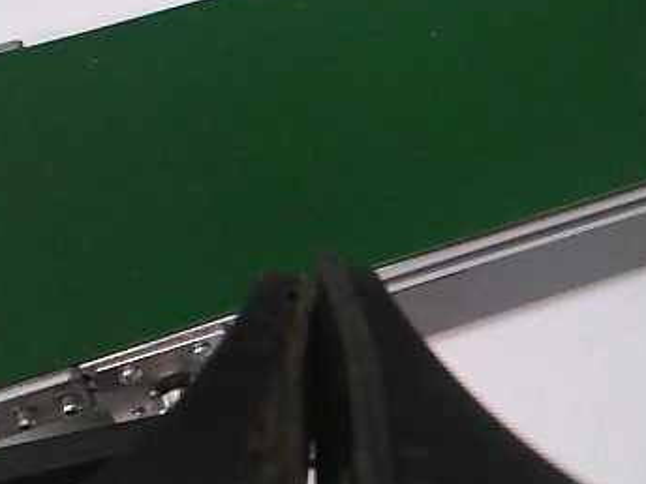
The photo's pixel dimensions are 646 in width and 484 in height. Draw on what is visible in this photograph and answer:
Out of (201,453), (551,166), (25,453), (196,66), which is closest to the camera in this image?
(201,453)

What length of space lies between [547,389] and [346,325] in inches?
11.25

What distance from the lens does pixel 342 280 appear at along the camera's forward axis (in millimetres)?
116

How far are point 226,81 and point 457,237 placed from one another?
4.53 inches

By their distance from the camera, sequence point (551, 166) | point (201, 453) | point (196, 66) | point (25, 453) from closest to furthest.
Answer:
point (201, 453) → point (25, 453) → point (551, 166) → point (196, 66)

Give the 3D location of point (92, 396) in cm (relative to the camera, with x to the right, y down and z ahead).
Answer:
(-7.7, 5.1, 32.0)

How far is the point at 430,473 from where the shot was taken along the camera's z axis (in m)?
0.074

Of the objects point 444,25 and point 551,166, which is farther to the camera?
point 444,25

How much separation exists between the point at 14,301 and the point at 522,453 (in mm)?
278

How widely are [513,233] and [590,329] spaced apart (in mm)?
73

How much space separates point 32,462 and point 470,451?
0.261 m

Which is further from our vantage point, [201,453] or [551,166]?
[551,166]

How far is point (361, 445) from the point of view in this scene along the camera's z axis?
83mm

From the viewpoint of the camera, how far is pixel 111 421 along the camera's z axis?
1.072 feet

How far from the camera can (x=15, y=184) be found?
35.1 centimetres

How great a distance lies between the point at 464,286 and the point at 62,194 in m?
0.156

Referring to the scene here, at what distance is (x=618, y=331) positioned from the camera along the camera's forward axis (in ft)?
1.252

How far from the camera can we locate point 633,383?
37.1 centimetres

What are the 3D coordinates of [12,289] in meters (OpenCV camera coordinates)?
(-0.109, 0.016, 0.329)

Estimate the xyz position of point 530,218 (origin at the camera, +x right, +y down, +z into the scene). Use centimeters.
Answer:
(7.4, -0.9, 33.2)

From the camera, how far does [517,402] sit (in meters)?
0.371

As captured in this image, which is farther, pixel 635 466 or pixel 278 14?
pixel 278 14

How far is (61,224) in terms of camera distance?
342 millimetres
